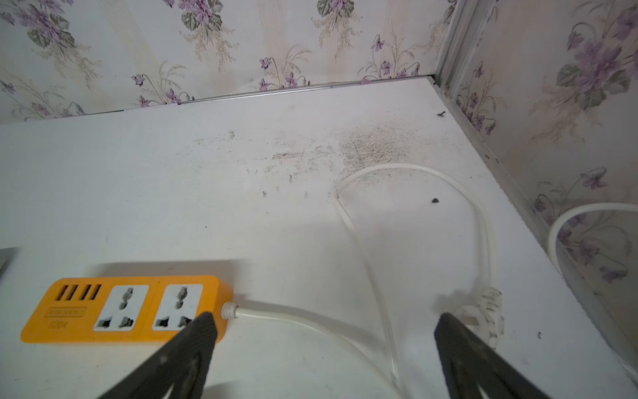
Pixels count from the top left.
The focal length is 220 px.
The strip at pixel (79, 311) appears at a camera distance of 19.2 cm.
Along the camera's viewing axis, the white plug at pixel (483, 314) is 18.7 cm out.
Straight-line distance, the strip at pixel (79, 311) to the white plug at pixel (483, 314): 34.5 cm.
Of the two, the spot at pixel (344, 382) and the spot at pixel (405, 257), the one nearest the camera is the spot at pixel (344, 382).
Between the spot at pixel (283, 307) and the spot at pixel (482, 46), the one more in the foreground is the spot at pixel (283, 307).
